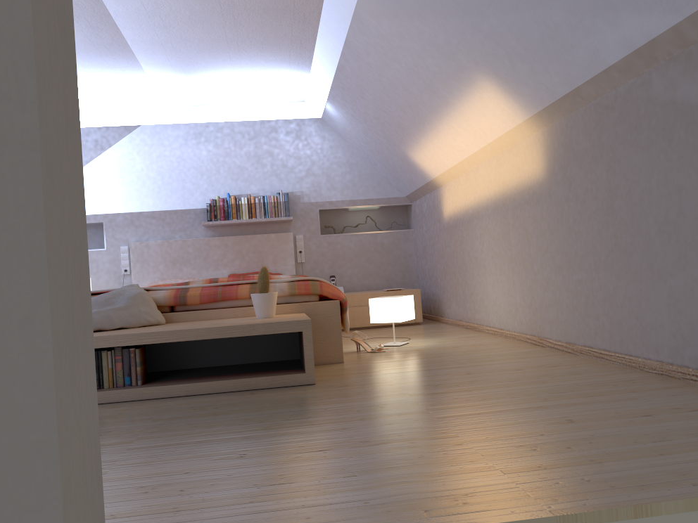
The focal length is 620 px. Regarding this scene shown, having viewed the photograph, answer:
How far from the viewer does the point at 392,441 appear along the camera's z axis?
1837 mm

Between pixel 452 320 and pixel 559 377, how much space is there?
2.82 metres

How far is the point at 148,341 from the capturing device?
9.26 ft

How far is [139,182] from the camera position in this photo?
252 inches

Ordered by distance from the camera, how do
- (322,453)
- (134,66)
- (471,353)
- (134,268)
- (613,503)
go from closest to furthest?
(613,503), (322,453), (471,353), (134,66), (134,268)

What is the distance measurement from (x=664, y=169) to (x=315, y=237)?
4447mm

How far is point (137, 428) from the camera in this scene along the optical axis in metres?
2.25

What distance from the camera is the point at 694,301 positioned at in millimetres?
2350

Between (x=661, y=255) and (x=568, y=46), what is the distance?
39.5 inches

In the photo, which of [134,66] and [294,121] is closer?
[134,66]

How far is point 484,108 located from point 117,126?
4147 mm

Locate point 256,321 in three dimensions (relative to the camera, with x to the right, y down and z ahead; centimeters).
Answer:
(-45, 29, 304)

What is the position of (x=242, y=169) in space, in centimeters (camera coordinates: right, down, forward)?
(-112, -96, 655)

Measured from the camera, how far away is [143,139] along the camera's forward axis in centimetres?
643

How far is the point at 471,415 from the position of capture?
2083 mm

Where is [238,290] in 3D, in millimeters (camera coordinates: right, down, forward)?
(-638, 169, 3610)

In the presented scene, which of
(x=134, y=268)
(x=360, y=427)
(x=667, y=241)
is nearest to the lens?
(x=360, y=427)

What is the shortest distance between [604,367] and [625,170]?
2.89ft

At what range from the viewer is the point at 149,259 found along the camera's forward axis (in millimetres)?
6298

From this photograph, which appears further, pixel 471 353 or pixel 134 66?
pixel 134 66

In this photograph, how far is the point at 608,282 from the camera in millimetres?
2938

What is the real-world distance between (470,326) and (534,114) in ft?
6.65

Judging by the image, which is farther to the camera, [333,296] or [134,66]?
[134,66]
